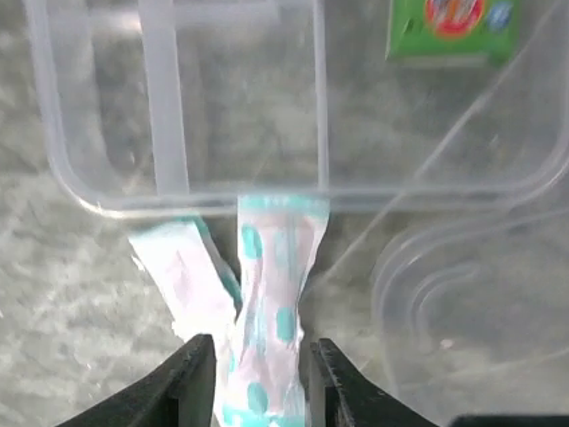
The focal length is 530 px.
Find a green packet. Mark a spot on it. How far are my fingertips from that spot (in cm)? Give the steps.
Where the fingertips would meet: pixel (271, 342), depth ≈ 14.9 cm
Green packet: pixel (455, 11), depth ≈ 13.9 cm
Ahead = object depth - fingertip depth = 13.9 - 14.9 = -1.0 cm
Right of the fingertips ≈ 4.9 cm
Down from the fingertips ≈ -8.9 cm
Distance = sqrt(ahead^2 + right^2 + down^2) = sqrt((-1.0)^2 + 4.9^2 + (-8.9)^2) = 10.2 cm
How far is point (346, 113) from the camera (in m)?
0.173
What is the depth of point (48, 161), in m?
0.190
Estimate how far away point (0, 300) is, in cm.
20.9
